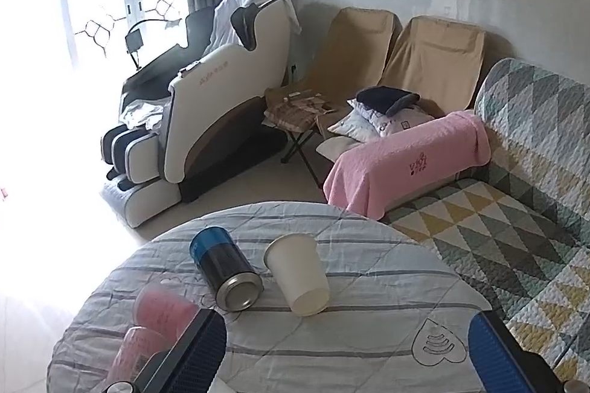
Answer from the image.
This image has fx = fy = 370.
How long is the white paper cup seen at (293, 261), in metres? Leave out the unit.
0.11

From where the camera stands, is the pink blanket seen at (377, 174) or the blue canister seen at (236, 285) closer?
blue canister

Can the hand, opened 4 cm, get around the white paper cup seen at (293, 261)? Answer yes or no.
no

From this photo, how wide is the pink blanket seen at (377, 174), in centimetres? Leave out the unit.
20

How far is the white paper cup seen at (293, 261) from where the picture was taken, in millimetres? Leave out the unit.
452

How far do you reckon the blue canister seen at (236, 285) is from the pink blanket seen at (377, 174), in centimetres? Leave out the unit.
70

